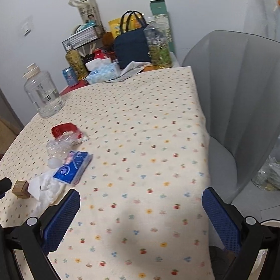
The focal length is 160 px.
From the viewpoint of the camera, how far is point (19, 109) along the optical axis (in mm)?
1405

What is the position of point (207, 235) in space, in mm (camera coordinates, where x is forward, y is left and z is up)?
(152, -83, -117)

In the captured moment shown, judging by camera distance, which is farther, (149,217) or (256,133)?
(256,133)

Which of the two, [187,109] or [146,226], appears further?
[187,109]

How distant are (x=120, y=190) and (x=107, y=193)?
21 mm

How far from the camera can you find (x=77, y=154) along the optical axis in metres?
0.280

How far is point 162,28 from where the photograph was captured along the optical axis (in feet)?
1.589

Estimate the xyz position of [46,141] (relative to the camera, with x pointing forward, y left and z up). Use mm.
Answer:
(403, 282, -2)

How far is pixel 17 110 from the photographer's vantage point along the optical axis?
141.2 centimetres

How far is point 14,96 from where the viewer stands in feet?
4.213

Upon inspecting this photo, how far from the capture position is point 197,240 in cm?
14.6

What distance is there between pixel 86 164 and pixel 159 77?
1.271ft

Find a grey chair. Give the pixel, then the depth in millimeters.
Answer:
(241, 98), 439 millimeters

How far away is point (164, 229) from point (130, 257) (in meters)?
0.056

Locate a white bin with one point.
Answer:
[260,265]

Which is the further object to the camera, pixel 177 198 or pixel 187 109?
pixel 187 109

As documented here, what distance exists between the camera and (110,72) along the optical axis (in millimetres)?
595

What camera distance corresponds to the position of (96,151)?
30.4 centimetres

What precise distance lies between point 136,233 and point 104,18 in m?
1.128
